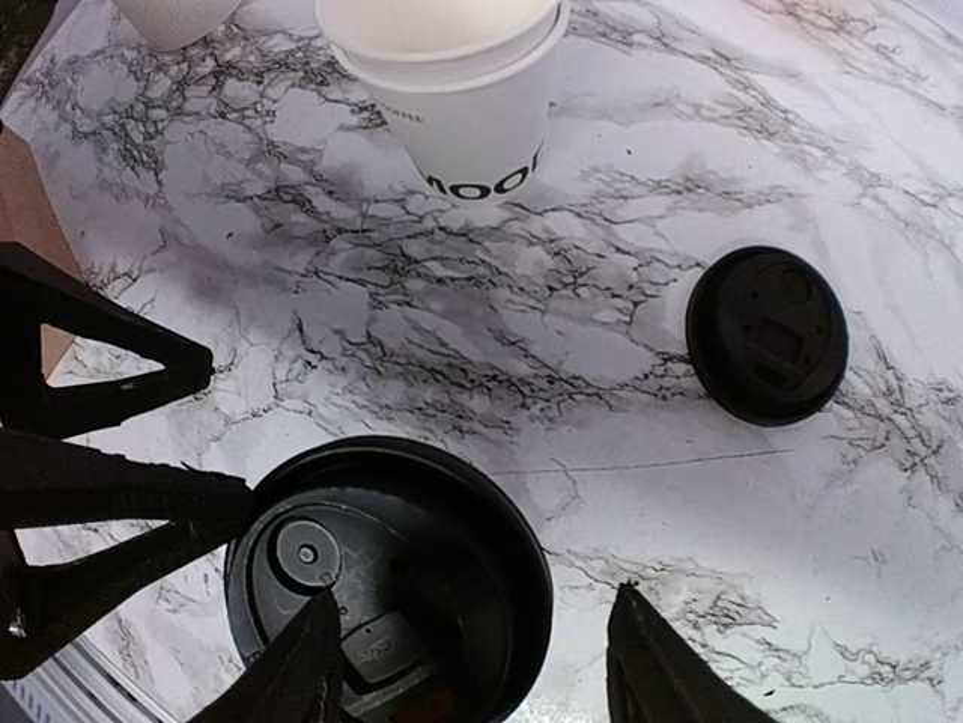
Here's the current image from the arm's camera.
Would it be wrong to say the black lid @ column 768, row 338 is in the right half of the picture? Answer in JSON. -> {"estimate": "no"}
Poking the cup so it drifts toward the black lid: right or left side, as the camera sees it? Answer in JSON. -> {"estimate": "left"}
